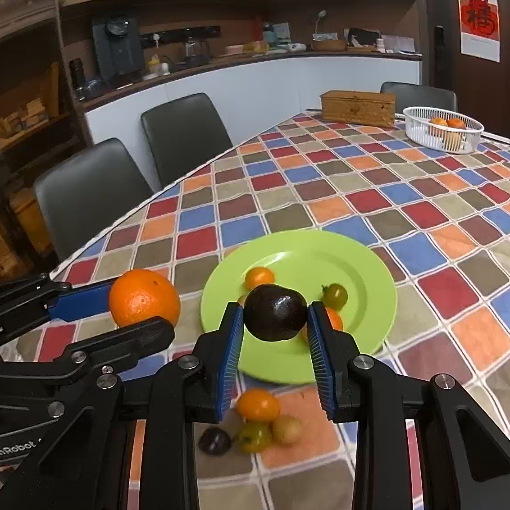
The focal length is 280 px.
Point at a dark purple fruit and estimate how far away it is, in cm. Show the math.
Pixel: (274, 311)
Opposite edges: (275, 284), (275, 341)
Size in the image = 341 - 284 = 57 px
Real size ~ 2.6 cm
Depth = focal length * real size / size in the image = 280 * 2.6 / 57 = 12.8 cm
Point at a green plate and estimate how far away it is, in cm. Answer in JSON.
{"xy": [304, 261], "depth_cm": 36.2}
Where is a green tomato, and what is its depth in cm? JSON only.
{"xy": [334, 295], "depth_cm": 28.8}
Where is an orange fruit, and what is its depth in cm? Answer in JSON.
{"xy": [139, 295], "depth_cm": 12.3}
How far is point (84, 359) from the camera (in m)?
0.08
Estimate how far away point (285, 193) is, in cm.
52.7
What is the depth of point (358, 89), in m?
1.70
